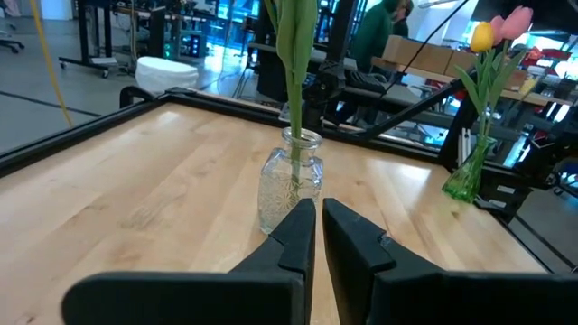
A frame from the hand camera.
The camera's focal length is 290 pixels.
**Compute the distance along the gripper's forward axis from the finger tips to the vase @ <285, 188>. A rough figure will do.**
8in

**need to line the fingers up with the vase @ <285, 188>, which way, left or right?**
left

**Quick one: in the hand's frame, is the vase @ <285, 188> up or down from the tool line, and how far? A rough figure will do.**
3in down

